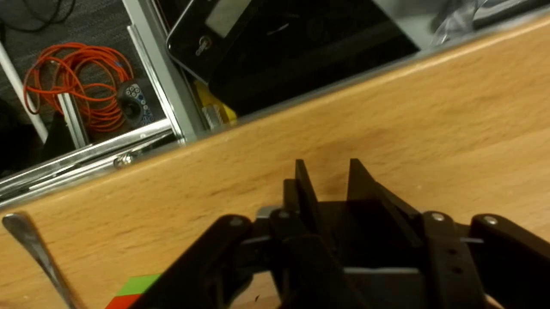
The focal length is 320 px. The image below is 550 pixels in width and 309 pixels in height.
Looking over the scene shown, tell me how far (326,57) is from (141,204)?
0.640ft

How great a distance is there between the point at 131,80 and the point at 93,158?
2.221 ft

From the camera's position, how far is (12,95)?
1161mm

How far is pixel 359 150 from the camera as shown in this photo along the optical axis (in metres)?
0.19

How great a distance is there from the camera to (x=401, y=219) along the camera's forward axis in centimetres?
12.0

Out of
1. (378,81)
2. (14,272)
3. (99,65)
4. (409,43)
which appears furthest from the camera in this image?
(99,65)

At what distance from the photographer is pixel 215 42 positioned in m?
0.28

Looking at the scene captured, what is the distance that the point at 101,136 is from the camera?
1.16m

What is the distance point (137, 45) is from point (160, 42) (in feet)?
0.07

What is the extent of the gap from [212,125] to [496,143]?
0.789 feet

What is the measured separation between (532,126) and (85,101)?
1261mm

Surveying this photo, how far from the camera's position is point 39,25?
1.10m

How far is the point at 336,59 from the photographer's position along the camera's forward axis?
0.28 meters

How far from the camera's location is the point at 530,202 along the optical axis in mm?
189

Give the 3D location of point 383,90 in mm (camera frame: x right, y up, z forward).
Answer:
(60, 37, 176)

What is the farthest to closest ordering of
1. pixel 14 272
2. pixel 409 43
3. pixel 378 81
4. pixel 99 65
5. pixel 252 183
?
pixel 99 65 → pixel 409 43 → pixel 14 272 → pixel 252 183 → pixel 378 81

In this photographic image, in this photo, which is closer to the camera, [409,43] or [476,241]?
[476,241]

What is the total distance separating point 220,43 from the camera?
0.917ft

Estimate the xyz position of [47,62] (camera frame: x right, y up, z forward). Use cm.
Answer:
(-81.0, 33.3, 111.7)

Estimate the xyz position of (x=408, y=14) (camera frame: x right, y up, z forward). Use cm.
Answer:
(11.7, 12.6, 28.0)

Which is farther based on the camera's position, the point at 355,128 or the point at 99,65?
the point at 99,65

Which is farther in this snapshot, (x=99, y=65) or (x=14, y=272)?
(x=99, y=65)

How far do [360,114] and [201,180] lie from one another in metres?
0.10
